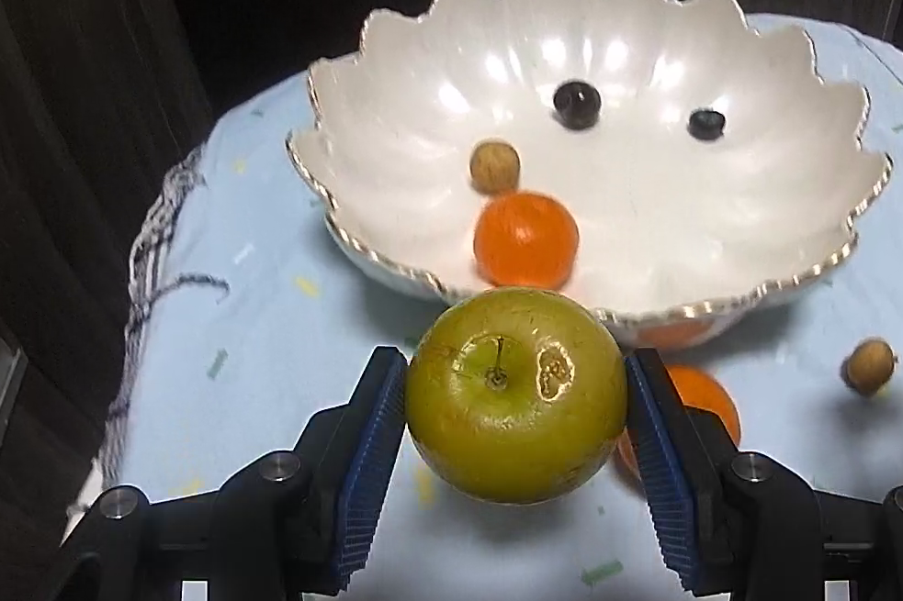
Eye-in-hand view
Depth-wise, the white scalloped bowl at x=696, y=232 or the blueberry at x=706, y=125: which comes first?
The white scalloped bowl.
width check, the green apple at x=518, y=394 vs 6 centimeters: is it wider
Nope.
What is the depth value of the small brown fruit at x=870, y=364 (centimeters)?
About 19.2 centimeters.
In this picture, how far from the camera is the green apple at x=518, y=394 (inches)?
About 3.9 inches.
